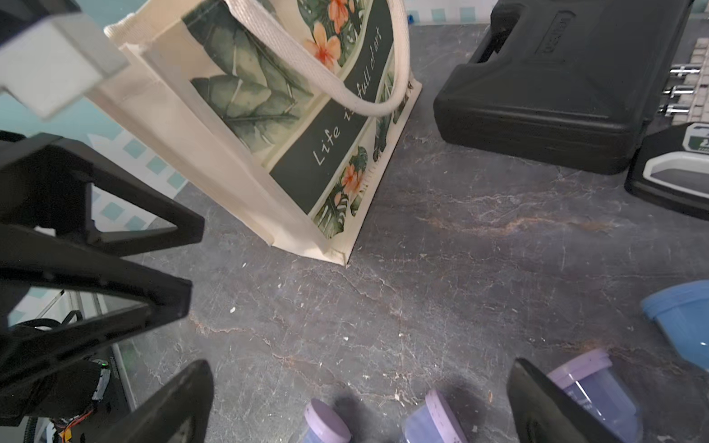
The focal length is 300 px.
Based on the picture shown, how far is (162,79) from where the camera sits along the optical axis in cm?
18.1

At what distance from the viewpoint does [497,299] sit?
0.271 metres

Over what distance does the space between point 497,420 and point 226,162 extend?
0.289 metres

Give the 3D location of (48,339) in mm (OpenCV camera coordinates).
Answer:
(-119, 43, 122)

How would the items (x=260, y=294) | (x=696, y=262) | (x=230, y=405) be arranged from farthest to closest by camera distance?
(x=260, y=294) > (x=230, y=405) > (x=696, y=262)

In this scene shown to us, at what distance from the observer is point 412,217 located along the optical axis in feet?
1.155

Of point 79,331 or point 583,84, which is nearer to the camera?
point 79,331

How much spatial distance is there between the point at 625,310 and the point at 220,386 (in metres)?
0.394

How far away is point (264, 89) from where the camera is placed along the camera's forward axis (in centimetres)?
23.1

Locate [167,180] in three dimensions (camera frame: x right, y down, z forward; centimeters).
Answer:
(-42.3, -8.8, 69.2)

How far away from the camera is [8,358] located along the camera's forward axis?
11.7 centimetres

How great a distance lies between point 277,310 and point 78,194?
0.241 metres

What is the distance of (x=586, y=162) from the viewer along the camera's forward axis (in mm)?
281

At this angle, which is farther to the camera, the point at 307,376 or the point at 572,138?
the point at 307,376

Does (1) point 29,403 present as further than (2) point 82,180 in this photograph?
Yes

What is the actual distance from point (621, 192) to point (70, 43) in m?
0.379

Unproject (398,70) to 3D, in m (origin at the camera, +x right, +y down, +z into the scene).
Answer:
(0.047, -0.151, 0.319)

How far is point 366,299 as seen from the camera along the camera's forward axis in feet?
1.067

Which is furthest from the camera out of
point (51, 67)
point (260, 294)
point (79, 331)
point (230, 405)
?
point (260, 294)

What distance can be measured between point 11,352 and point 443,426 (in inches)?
8.86

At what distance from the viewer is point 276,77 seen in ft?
0.765

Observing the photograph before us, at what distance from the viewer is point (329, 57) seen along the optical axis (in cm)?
26.1

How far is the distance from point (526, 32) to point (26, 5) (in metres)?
0.402
